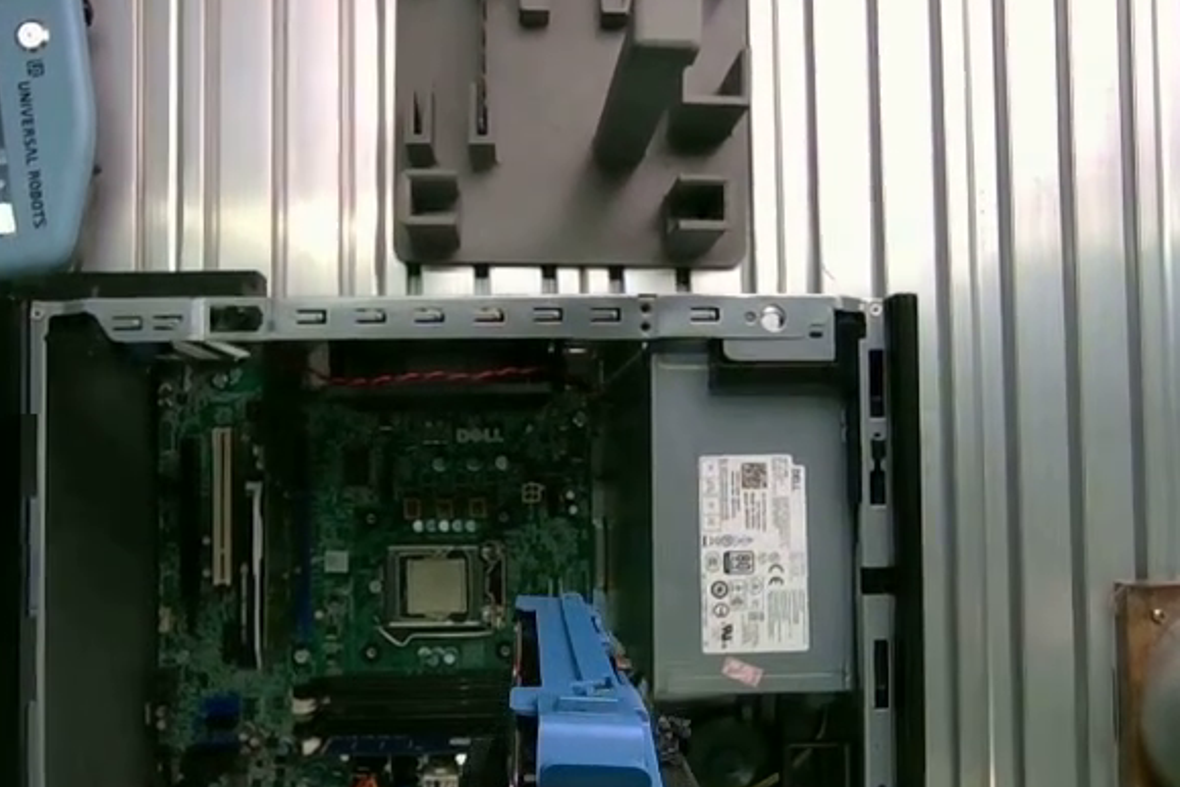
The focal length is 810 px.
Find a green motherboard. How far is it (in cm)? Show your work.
Pixel: (357, 533)
Endpoints: (159, 577), (589, 583)
Size in the image = √((589 − 159)² + (583 − 577)²) = 430 px
Actual size ≈ 24.1 cm
Depth = focal length × actual size ÷ size in the image = 810 × 24.1 ÷ 430 = 45.4 cm
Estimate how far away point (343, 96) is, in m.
0.473
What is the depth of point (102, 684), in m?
0.371
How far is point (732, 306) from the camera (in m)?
0.307
